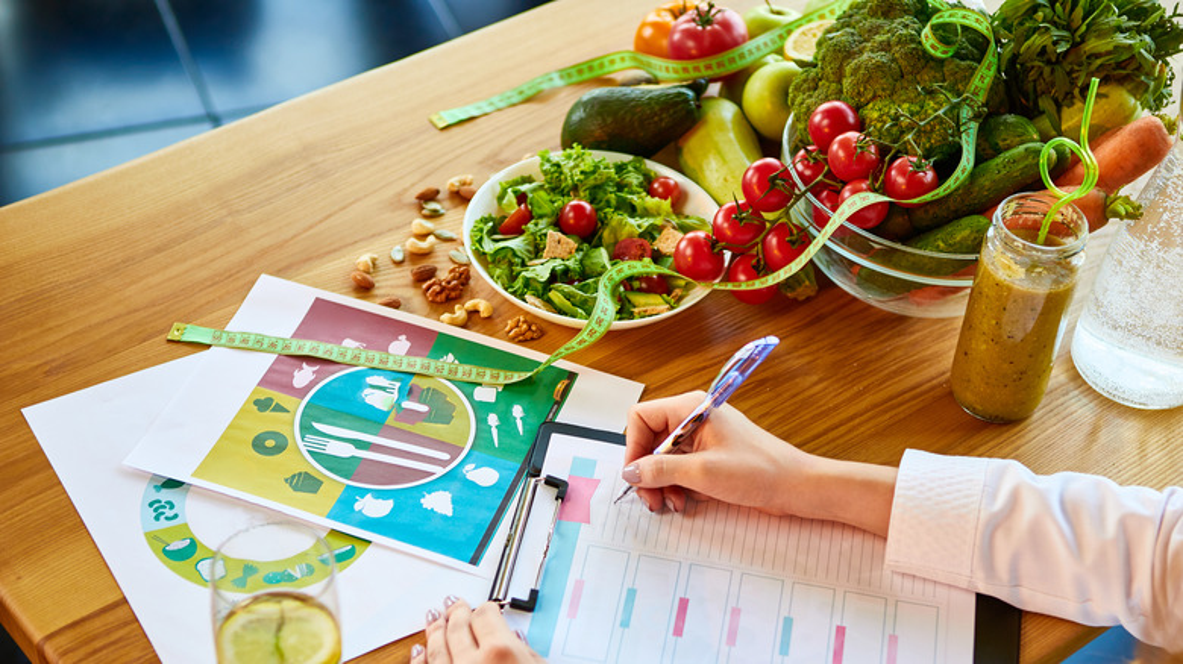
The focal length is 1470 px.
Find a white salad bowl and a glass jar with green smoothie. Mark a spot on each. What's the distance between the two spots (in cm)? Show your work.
White salad bowl: pixel (530, 166), depth: about 110.6 cm
Glass jar with green smoothie: pixel (1016, 306), depth: about 87.0 cm
Difference in the image plane: about 31.8 cm
Depth difference = 110.6 - 87.0 = 23.6 cm
Total distance = sqrt(difference in the image plane^2 + depth difference^2) = sqrt(31.8^2 + 23.6^2) = 39.6 cm
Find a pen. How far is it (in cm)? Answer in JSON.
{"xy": [716, 394], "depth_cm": 85.8}
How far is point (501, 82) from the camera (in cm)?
122.4
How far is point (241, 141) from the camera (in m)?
1.15
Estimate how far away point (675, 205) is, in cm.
110.0
